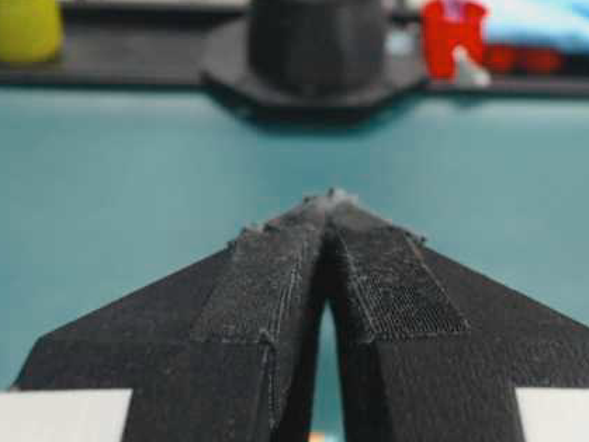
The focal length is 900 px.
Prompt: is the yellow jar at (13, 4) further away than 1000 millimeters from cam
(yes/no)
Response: no

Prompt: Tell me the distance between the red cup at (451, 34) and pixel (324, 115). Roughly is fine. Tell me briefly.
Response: Somewhere around 160 millimeters.

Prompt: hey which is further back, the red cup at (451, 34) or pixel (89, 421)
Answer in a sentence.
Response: The red cup at (451, 34) lies farther out.

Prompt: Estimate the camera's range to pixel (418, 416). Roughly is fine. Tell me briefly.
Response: Somewhere near 63 millimeters.

